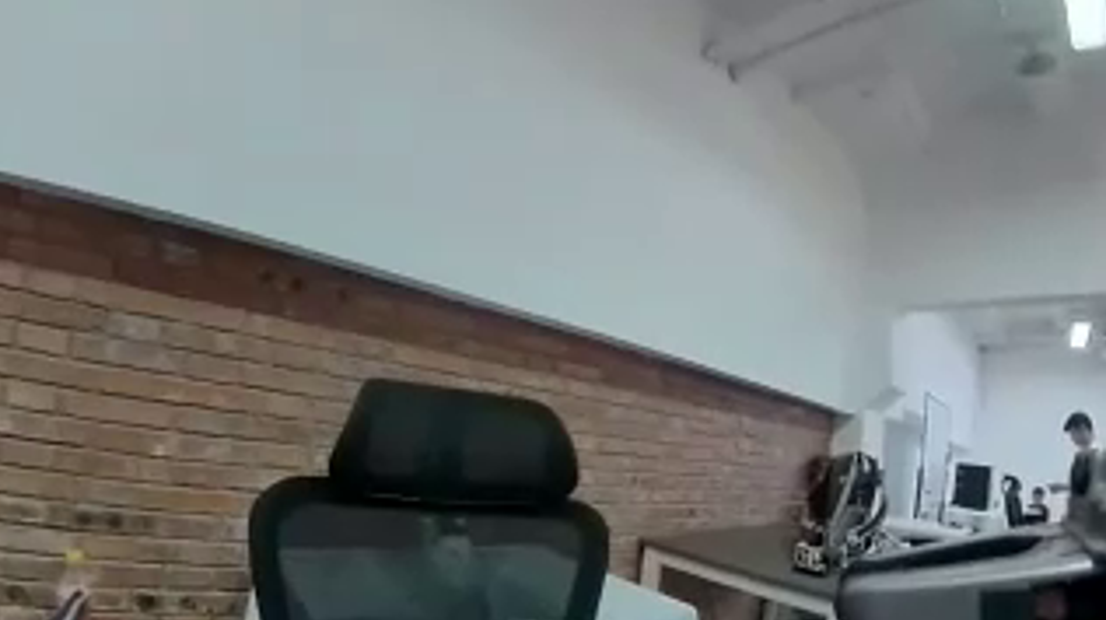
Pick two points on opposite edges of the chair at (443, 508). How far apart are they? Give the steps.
True size ≈ 44.9 cm
Edge pixels: (249, 544), (576, 484)
Size in the image = √((576 − 249)² + (544 − 484)²) = 332 px
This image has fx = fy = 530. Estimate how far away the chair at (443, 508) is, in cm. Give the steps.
Depth = focal length × true size / size in the image = 530 × 44.9 / 332 = 71.7 cm
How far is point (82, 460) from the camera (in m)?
0.876
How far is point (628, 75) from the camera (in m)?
1.635
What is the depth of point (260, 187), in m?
0.978
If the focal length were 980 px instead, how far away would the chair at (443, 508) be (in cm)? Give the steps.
Depth = focal length × true size / size in the image = 980 × 44.9 / 332 = 132.5 cm
